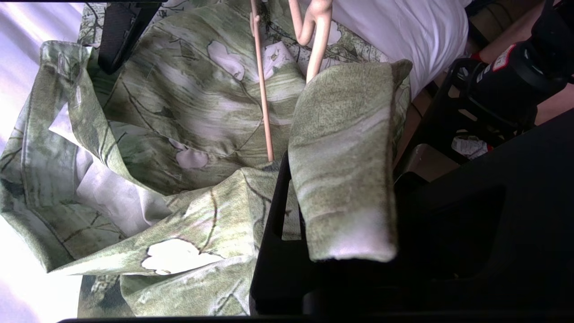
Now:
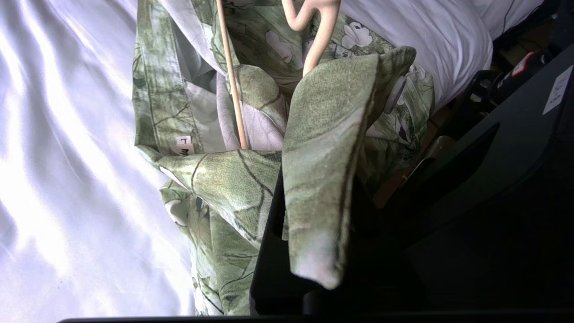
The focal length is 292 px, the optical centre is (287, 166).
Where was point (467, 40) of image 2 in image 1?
[443, 23]
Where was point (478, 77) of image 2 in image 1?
[455, 67]
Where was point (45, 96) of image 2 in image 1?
out of view
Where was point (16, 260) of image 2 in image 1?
out of view
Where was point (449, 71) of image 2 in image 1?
[425, 61]
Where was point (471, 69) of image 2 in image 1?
[446, 55]
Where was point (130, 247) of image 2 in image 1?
out of view
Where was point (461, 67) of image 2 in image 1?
[437, 55]
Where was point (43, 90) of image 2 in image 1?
out of view
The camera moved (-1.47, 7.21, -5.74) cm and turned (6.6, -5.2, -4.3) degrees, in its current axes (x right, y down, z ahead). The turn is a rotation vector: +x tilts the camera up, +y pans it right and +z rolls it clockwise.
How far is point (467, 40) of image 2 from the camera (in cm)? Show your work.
Match in image 1: (443, 23)
Lens distortion: small
Without the rotation = (443, 23) rotated by (-6.6, 5.2, 4.3) degrees = (480, 69)
Shift in y = 69 - 40 = 29 px
Pixels from centre = 69 - 166 = -97 px
Depth = (focal length * move down - pixels from centre * move ahead) / shift = (292 * 7.21 - (-97) * (-5.74)) / 29 = (2105.32 - 556.78) / 29 = 1548.54 / 29 = 53.4 cm
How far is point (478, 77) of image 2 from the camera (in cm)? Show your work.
Match in image 1: (455, 67)
Lens distortion: small
Without the rotation = (455, 67) rotated by (-6.6, 5.2, 4.3) degrees = (493, 113)
Shift in y = 113 - 77 = 36 px
Pixels from centre = 113 - 166 = -53 px
Depth = (focal length * move down - pixels from centre * move ahead) / shift = (292 * 7.21 - (-53) * (-5.74)) / 36 = (2105.32 - 304.22) / 36 = 1801.1 / 36 = 50.0 cm
